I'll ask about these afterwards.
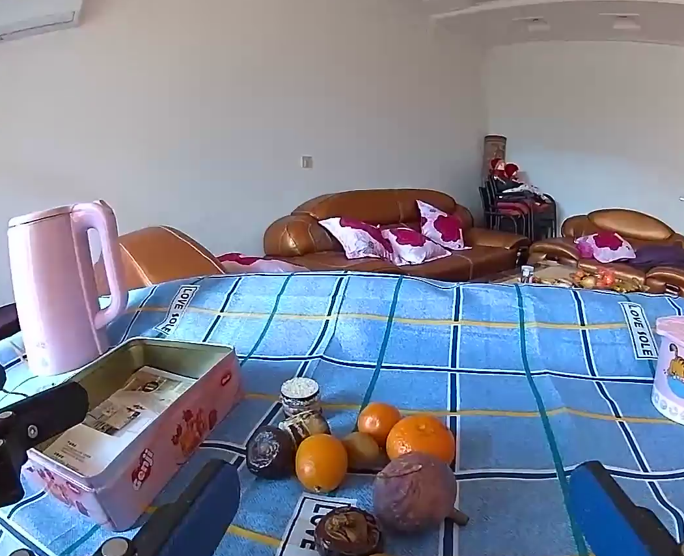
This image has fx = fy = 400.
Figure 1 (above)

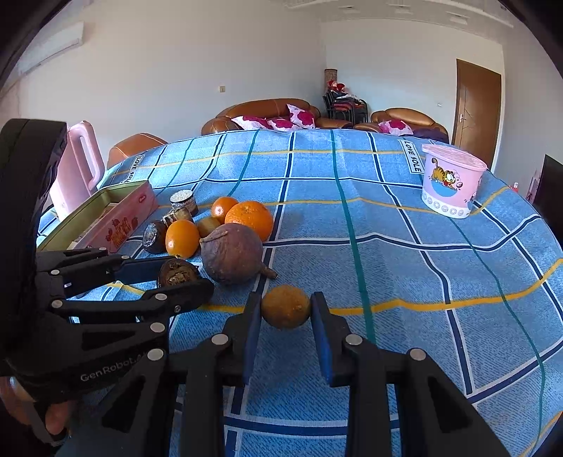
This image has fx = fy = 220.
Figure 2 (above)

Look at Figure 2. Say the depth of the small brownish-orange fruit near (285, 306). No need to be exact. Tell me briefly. Roughly 0.11 meters.
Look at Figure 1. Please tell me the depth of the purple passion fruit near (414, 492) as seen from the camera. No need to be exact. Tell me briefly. About 0.18 meters.
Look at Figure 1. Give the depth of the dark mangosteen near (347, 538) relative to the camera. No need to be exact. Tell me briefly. About 0.18 meters from the camera.
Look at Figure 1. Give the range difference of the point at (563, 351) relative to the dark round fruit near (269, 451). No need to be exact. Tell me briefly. It's 0.14 meters farther away.
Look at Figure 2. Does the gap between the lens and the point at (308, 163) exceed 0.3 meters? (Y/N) Y.
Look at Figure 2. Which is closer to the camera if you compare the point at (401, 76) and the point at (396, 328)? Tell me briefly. The point at (396, 328) is nearer.
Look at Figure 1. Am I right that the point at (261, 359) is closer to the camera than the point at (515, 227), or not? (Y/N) Y.
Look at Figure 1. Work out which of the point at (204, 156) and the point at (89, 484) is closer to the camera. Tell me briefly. That would be the point at (89, 484).
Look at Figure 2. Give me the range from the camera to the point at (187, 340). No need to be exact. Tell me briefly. Maybe 0.13 meters.
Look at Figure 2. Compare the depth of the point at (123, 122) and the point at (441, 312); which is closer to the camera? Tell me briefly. Going with the point at (441, 312).
